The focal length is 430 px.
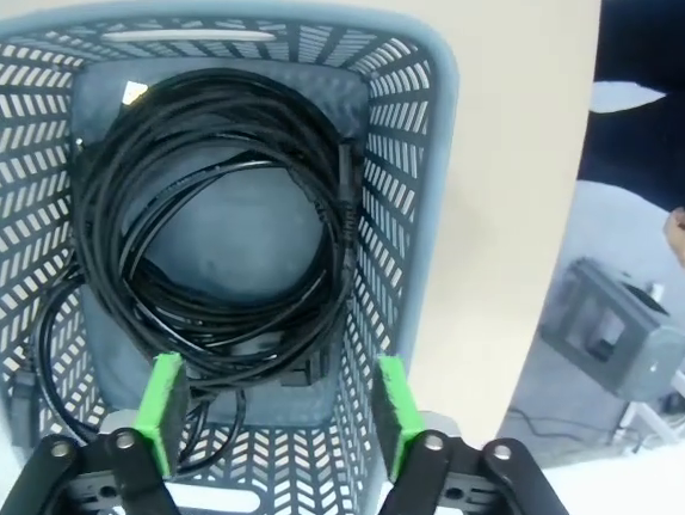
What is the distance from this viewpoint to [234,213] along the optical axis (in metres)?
0.28

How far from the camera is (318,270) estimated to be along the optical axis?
11.35 inches

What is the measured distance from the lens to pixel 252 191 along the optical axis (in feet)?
0.91

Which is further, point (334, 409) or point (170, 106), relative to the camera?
point (334, 409)

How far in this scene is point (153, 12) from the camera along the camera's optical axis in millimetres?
128

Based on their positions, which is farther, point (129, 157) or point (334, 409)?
point (334, 409)

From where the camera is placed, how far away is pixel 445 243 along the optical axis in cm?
30.7

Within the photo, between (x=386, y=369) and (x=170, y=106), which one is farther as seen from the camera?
(x=170, y=106)

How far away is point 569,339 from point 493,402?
1.18 meters

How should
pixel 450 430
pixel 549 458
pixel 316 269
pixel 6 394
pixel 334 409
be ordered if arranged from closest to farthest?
pixel 450 430 < pixel 6 394 < pixel 316 269 < pixel 334 409 < pixel 549 458

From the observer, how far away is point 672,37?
17.67 inches

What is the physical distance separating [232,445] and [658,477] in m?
2.25

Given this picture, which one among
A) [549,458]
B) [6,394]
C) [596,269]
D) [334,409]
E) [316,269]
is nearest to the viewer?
[6,394]

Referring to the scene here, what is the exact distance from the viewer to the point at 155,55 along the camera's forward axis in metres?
0.23

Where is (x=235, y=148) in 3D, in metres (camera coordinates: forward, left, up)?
(0.265, 0.068, 0.069)

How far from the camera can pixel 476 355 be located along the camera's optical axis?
0.34 meters

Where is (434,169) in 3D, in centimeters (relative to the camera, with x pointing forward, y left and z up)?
(16.2, -3.5, 3.4)

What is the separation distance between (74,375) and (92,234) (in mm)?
121

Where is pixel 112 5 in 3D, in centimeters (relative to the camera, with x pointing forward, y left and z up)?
(12.4, 8.4, 9.1)

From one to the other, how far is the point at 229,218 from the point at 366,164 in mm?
96

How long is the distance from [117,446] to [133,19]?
0.470 feet

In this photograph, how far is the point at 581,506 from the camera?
1.45 metres

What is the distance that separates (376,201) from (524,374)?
1.40 m
